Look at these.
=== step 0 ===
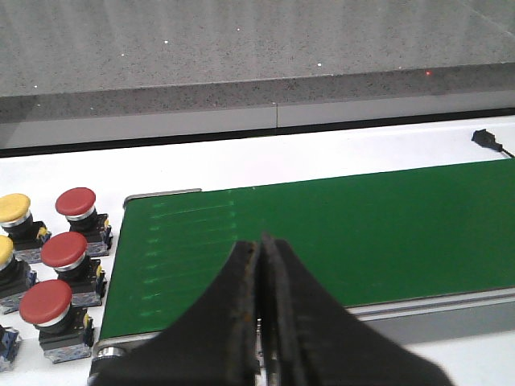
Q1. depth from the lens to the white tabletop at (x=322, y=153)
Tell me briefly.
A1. 56.4 cm, roughly.

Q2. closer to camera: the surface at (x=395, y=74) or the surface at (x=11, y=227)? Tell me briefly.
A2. The surface at (x=11, y=227), it seems.

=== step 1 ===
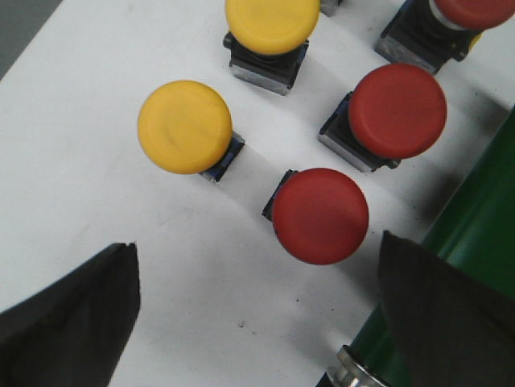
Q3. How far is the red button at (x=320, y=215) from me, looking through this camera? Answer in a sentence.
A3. The depth is 15.4 cm.

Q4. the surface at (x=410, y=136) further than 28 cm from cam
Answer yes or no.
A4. No

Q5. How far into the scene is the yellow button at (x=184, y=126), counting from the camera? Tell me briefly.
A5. Roughly 15.7 cm.

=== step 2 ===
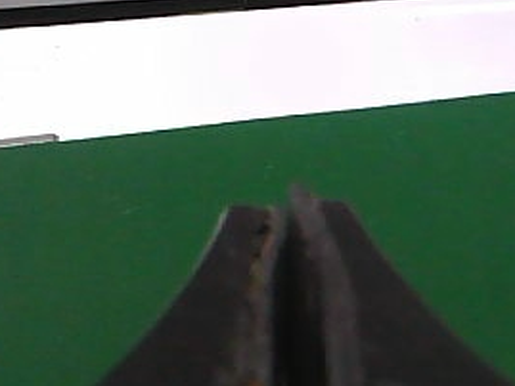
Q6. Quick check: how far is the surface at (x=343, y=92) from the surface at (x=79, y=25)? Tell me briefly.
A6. Around 17.3 cm.

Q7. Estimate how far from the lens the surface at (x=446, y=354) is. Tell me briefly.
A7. 8.1 cm.

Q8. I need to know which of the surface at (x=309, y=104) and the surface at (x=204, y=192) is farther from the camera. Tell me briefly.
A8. Farther: the surface at (x=309, y=104)

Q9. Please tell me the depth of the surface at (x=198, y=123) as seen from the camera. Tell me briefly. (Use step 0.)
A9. Close to 58.0 cm.

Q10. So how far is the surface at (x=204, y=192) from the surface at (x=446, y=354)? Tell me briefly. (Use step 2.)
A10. About 30.1 cm.

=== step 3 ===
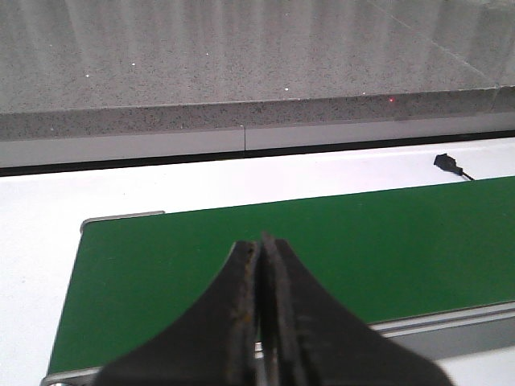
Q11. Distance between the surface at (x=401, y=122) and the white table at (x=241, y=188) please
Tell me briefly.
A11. ~27.5 cm

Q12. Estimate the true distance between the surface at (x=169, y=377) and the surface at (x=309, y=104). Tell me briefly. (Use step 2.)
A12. Close to 45.1 cm.

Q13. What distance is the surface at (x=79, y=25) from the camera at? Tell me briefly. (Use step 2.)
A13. Maybe 57.7 cm.

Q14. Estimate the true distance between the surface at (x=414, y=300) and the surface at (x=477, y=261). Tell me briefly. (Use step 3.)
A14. ~7.9 cm

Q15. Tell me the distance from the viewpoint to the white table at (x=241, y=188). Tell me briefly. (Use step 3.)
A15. 54.1 cm, roughly.

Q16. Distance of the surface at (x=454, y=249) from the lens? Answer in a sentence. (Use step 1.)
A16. The depth is 16.0 cm.

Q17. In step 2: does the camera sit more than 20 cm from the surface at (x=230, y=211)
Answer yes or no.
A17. No

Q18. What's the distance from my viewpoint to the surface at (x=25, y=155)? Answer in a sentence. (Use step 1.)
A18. The depth is 23.0 cm.

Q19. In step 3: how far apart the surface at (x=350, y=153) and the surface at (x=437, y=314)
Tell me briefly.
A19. Looks like 33.8 cm.

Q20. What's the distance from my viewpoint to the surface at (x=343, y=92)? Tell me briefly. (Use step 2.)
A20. Estimated at 52.9 cm.

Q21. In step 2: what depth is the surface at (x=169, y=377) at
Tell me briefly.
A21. Depth: 7.8 cm.

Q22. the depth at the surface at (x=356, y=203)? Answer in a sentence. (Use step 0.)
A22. The camera is 38.7 cm from the surface at (x=356, y=203).

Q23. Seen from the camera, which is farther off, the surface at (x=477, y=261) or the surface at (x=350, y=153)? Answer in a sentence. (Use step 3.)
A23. The surface at (x=350, y=153) is more distant.

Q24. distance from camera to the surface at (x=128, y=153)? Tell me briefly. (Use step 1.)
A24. About 23.1 cm from the camera.

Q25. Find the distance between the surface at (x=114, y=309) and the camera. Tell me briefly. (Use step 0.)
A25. 30.9 cm from the camera.

